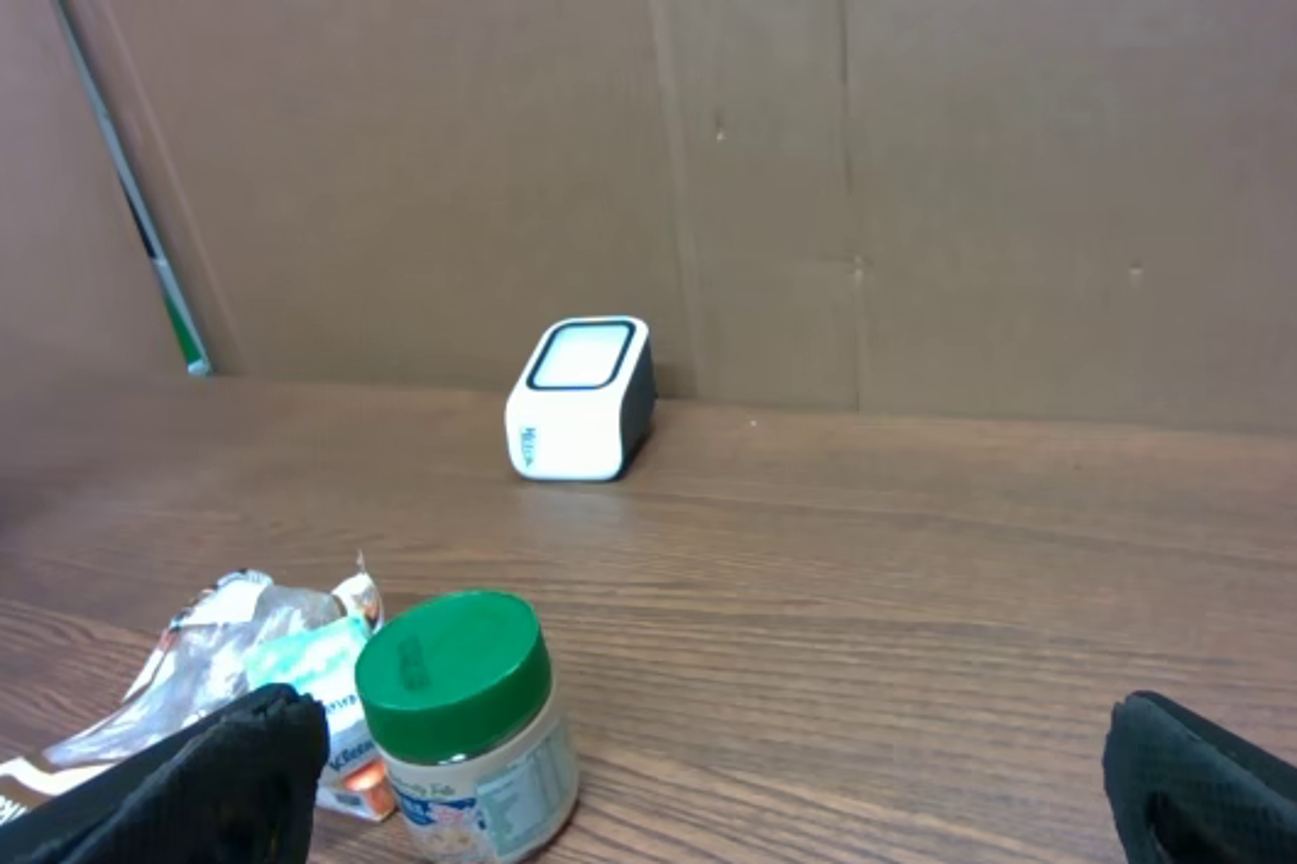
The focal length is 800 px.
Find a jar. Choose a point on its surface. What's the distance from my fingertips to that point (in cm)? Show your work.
Where the fingertips would meet: at (727, 728), depth ≈ 9.5 cm
Jar: at (456, 686), depth ≈ 26.4 cm
Forward = object depth - fingertip depth = 26.4 - 9.5 = 16.9 cm
Right of the fingertips ≈ -9.1 cm
Down from the fingertips ≈ 4.8 cm
Total distance = √(forward² + right² + down²) = √(16.9² + (-9.1)² + 4.8²) = 19.8 cm
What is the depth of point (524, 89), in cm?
65.1
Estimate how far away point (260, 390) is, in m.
0.869
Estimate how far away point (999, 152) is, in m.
0.532
